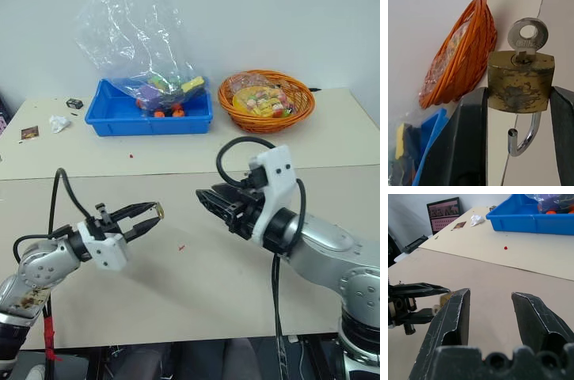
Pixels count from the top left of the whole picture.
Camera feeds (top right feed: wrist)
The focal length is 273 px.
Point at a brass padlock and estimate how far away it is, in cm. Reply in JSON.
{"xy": [521, 80], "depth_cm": 9.8}
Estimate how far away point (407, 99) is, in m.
0.65
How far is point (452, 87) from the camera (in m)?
0.49
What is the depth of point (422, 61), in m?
0.70
